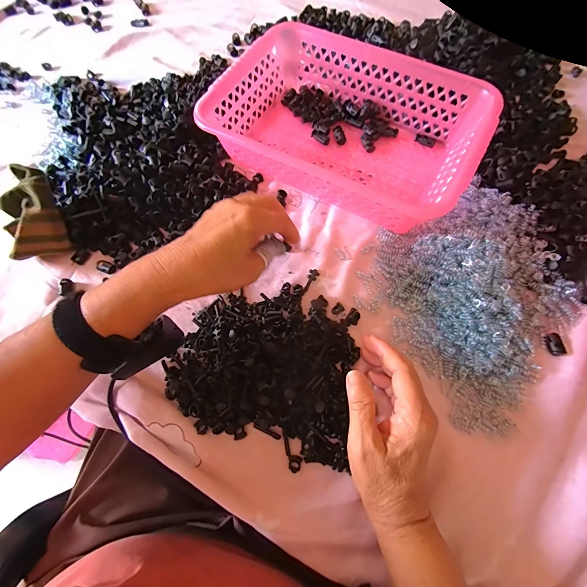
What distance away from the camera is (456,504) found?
0.266 metres

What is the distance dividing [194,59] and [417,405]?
23.70 inches

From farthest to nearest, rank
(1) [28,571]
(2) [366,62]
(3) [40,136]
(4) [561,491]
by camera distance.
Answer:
1. (3) [40,136]
2. (2) [366,62]
3. (1) [28,571]
4. (4) [561,491]

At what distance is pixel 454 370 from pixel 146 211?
396 millimetres

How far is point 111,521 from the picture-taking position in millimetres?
318

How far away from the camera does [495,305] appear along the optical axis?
11.89 inches

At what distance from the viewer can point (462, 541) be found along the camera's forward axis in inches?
10.14

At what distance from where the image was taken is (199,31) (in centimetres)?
51.3

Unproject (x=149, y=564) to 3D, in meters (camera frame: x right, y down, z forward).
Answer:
(-0.113, 0.214, 0.234)

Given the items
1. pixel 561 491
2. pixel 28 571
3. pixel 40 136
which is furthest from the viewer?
pixel 40 136

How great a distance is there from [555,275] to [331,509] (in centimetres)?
33.8

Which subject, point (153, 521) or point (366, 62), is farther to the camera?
point (366, 62)

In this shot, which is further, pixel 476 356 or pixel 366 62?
pixel 366 62

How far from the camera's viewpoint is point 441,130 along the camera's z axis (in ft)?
1.296

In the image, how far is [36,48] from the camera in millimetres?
511

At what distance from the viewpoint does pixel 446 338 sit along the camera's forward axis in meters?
0.310

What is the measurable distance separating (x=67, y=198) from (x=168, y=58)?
12.16 inches

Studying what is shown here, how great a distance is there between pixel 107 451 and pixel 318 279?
318 mm

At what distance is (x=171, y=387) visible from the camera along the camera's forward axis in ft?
1.005

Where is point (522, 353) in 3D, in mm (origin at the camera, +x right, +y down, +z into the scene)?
(229, 60, 299)

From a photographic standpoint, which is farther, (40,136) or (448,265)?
(40,136)

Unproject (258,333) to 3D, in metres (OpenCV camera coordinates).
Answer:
(-0.038, 0.044, 0.323)

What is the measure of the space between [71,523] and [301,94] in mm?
601
